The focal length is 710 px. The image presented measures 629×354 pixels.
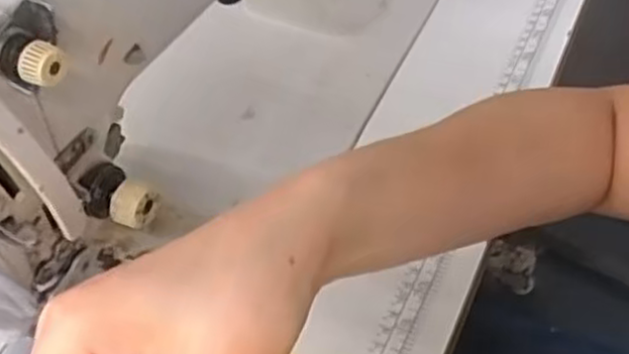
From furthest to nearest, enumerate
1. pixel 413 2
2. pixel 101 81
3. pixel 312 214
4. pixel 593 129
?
pixel 413 2
pixel 593 129
pixel 101 81
pixel 312 214

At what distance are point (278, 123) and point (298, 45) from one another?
0.249 ft

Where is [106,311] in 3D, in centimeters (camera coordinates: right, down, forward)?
(-5.7, 3.7, 21.7)

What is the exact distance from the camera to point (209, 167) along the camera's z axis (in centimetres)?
48.2

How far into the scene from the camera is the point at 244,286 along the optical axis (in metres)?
0.22

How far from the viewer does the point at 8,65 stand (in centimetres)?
25.4

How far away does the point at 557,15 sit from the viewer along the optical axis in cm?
52.4

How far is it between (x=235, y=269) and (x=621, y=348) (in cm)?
46.8

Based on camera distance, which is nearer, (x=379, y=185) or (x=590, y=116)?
(x=379, y=185)

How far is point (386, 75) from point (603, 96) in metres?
0.17

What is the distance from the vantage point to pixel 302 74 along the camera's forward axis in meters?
0.52

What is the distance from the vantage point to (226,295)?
0.723 ft

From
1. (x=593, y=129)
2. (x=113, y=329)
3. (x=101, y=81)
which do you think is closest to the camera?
(x=113, y=329)

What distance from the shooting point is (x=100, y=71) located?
302mm

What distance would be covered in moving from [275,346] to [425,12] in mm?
378

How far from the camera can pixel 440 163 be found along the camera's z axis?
284 mm

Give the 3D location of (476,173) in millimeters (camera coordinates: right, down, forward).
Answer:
(71, -2, 301)

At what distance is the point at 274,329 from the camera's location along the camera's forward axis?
22.1 centimetres

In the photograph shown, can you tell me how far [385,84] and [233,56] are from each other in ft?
0.38

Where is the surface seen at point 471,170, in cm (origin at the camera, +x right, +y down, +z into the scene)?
(6.8, -0.3, 29.8)

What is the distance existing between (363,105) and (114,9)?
9.02 inches

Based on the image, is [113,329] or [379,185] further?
[379,185]

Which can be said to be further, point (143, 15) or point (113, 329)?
point (143, 15)
